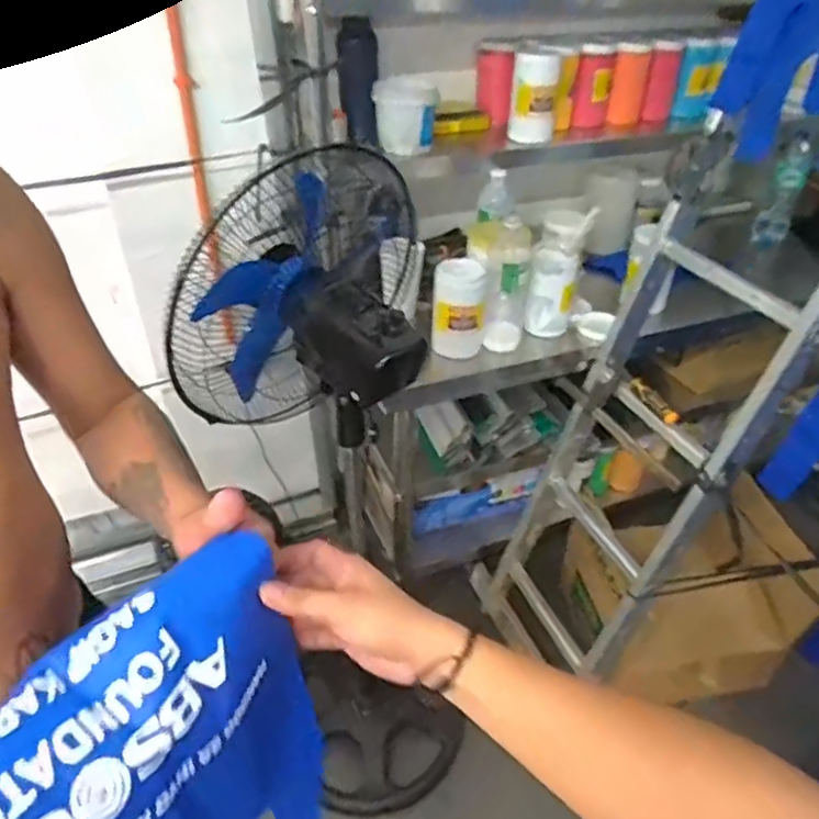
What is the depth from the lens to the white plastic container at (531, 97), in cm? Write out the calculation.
Edge pixels: (539, 49), (529, 145)
Real size across the view ~ 19.9 cm
Size in pixels = sqrt((539 - 529)**2 + (145 - 49)**2) = 97 px
Focal length ~ 660 px
Depth = focal length * real size / size in pixels = 660 * 19.9 / 97 = 135.4 cm
